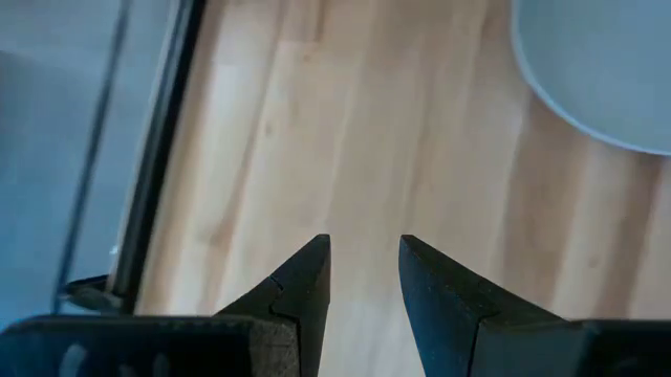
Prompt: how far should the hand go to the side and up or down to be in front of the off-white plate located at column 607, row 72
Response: 17.8 centimetres to the right and 5.3 centimetres up

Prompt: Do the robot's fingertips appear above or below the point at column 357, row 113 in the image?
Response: below

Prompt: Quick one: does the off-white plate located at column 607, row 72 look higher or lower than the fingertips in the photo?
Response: higher

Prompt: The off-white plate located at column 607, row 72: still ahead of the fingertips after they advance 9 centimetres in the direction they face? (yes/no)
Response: yes

